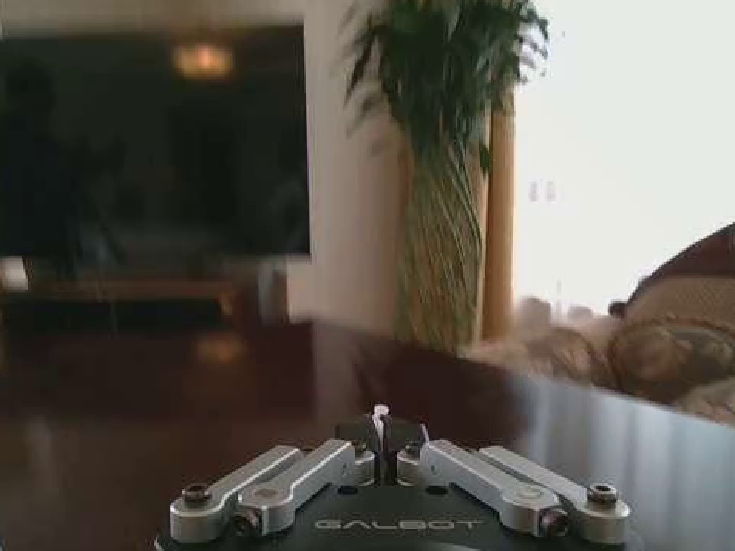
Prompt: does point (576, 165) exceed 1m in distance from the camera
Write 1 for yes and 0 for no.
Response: 1

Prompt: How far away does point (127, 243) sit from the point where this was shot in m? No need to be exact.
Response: Roughly 2.4m.

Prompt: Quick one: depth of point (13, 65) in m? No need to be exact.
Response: Roughly 2.3m.

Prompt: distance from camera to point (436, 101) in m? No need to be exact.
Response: Roughly 2.0m.

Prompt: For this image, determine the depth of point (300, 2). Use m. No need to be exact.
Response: Roughly 2.5m.

